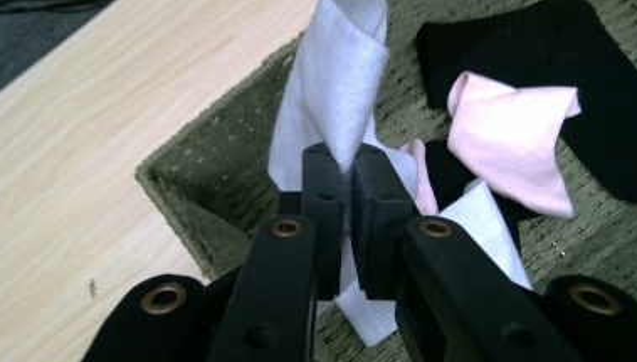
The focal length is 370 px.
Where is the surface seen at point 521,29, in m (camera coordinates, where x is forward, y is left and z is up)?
(0.295, -0.166, 0.124)

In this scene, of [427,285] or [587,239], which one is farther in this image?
[587,239]

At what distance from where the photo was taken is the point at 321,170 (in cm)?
9.9

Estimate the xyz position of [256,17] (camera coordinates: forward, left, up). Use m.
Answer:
(0.337, 0.058, 0.153)

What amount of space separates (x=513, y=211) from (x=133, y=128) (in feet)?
1.076

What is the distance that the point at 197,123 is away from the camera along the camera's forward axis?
0.199 meters

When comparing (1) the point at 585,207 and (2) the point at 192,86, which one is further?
(2) the point at 192,86

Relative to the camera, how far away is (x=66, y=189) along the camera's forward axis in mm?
329

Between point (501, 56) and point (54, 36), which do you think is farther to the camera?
point (54, 36)

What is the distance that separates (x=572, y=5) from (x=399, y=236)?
0.319m

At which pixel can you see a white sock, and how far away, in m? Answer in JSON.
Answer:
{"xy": [338, 90], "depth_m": 0.102}

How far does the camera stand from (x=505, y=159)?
267 millimetres

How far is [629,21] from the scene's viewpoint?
0.296 meters

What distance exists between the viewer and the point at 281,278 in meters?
0.063

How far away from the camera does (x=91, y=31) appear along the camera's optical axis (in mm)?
353

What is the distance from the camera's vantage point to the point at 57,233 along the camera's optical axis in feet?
1.060

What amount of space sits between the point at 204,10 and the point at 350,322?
30.8 centimetres

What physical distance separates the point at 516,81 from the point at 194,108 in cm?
27.4
